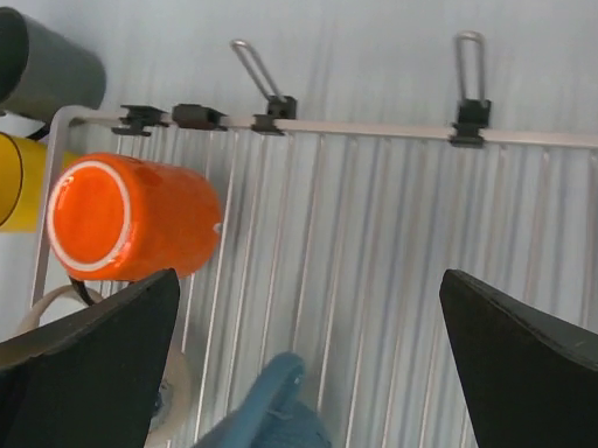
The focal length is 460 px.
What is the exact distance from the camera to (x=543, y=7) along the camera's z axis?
0.981 feet

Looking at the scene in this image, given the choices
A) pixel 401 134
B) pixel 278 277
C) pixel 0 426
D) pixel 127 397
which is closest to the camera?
pixel 0 426

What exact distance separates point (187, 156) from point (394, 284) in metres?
0.218

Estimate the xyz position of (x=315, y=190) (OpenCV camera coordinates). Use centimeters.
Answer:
(1.3, -2.6, 35.8)

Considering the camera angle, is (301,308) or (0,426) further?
(301,308)

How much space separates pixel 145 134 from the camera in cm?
33.7

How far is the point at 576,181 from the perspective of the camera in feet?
0.934

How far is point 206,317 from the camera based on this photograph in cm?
39.6

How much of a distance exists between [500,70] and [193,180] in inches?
9.01

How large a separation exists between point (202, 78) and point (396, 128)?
0.217 meters

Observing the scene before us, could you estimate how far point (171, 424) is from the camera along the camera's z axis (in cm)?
33.5

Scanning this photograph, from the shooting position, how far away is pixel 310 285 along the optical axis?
0.357m

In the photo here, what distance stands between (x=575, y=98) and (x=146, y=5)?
39.0 cm

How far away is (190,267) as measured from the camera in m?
0.336

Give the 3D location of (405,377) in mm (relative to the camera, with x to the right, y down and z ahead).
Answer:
(76, 109, 321)

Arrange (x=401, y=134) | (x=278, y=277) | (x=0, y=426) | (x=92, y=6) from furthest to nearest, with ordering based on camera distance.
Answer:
(x=92, y=6)
(x=278, y=277)
(x=401, y=134)
(x=0, y=426)

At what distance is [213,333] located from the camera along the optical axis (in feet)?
1.286

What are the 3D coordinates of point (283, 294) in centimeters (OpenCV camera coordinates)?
(-1.2, 5.7, 36.6)

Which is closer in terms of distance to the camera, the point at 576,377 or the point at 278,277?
the point at 576,377

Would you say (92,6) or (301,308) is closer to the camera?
(301,308)

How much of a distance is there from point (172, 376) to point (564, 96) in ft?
1.092

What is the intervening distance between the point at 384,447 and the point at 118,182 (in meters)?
0.256

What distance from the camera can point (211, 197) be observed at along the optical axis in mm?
343
